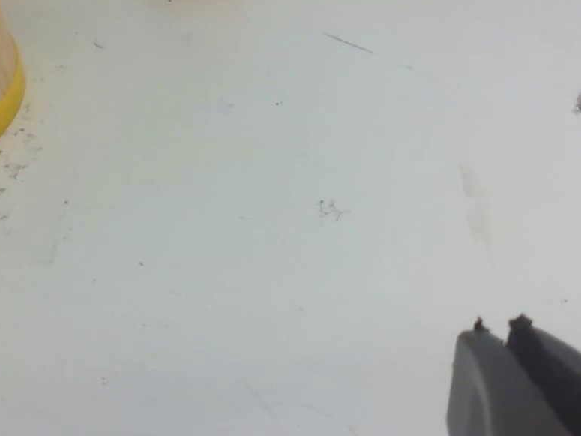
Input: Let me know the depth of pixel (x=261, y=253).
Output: 30.2 centimetres
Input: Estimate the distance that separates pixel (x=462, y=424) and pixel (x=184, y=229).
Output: 22.7 centimetres
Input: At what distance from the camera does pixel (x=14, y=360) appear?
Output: 26.3 centimetres
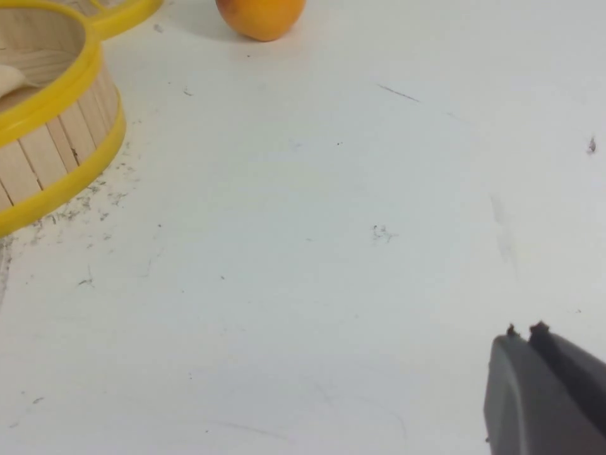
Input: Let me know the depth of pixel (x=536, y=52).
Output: 45.3 centimetres
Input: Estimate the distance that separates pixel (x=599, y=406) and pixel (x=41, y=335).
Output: 26.5 centimetres
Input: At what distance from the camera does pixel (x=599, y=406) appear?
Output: 8.5 centimetres
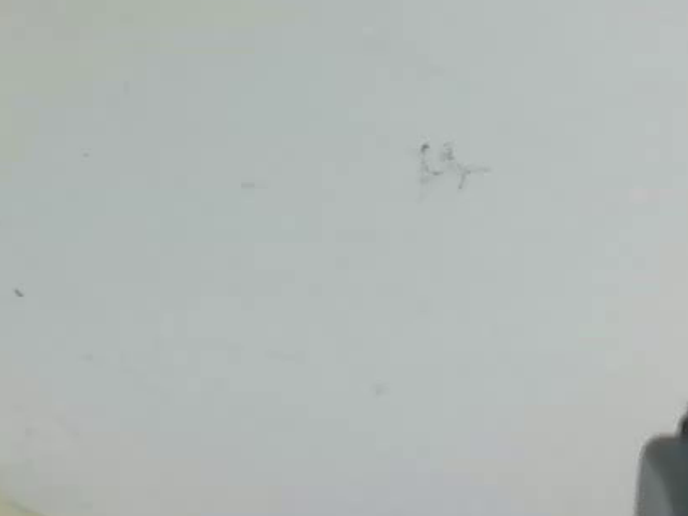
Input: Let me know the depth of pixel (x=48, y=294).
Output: 30.0 centimetres
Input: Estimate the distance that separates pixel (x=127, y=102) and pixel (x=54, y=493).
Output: 10.4 centimetres
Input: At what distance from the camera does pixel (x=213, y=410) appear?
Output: 27.8 centimetres
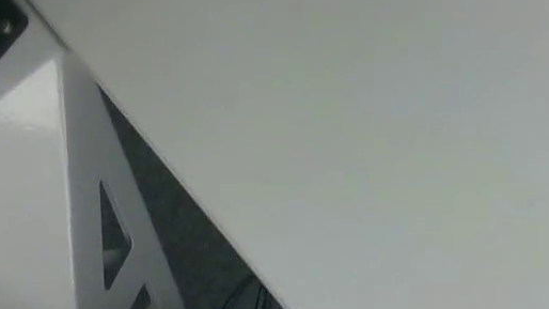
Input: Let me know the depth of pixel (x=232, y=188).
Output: 41.7 centimetres
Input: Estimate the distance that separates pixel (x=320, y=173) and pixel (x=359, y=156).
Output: 1.8 centimetres
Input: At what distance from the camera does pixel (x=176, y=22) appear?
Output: 45.8 centimetres
